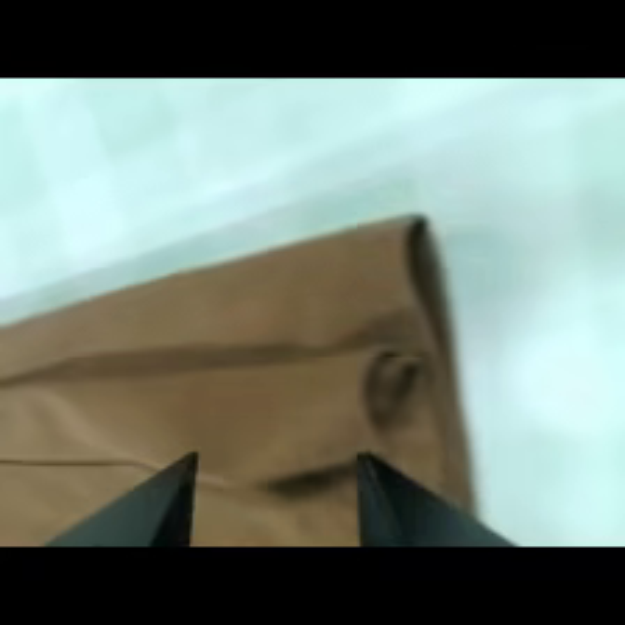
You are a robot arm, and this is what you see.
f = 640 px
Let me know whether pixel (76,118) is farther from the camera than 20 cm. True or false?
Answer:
True.
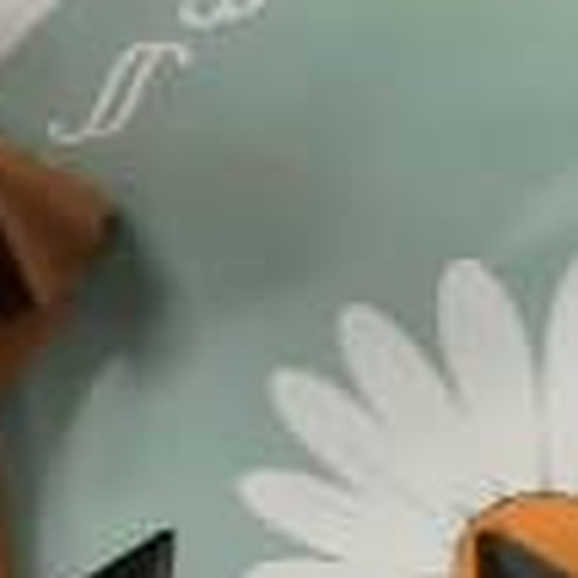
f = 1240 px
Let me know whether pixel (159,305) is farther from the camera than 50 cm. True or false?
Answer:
False.
